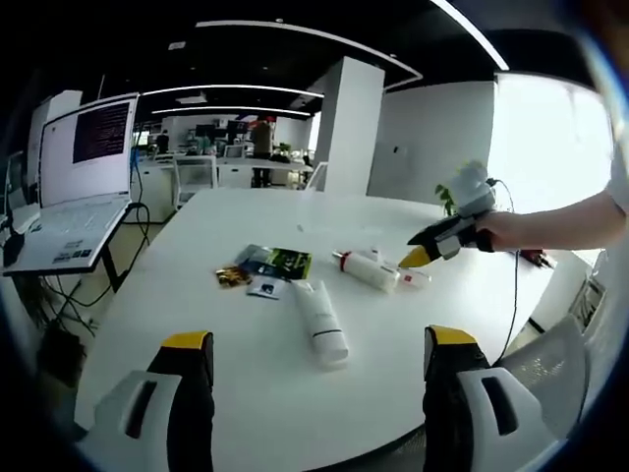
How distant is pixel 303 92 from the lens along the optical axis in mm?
4582

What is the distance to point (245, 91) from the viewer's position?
472.7 centimetres

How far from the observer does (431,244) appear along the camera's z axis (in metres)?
0.278

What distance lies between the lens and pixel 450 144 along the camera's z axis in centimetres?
228.6

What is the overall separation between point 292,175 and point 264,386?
4.684 meters

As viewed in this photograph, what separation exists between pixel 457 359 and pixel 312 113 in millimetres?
6628

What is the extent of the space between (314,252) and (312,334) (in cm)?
28.0

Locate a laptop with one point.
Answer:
[69, 226]

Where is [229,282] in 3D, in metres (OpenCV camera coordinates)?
(-0.169, 0.089, 0.362)

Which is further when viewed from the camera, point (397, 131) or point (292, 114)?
point (292, 114)

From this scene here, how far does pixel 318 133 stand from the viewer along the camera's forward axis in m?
3.102

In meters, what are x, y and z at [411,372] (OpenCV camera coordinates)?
(0.131, 0.192, 0.226)

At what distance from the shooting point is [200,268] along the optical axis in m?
0.384

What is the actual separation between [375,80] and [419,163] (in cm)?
150.3

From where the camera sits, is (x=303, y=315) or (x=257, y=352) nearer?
(x=257, y=352)

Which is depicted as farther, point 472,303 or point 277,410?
point 472,303

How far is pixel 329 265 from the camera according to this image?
47.8cm

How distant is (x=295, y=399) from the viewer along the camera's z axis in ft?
0.603
